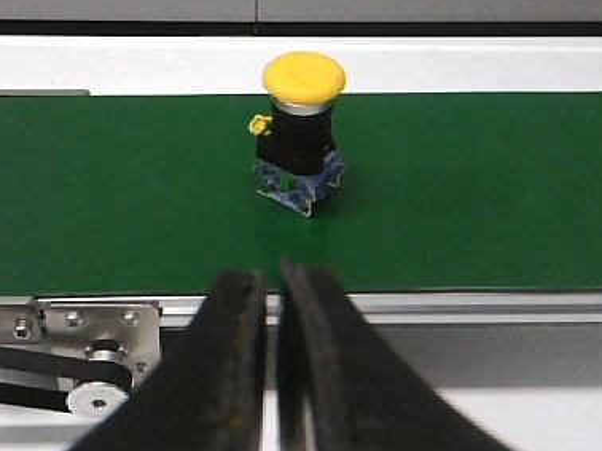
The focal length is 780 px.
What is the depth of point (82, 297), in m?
0.340
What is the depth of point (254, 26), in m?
0.645
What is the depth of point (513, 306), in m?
0.349
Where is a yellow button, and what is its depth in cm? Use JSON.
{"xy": [297, 77], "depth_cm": 34.5}
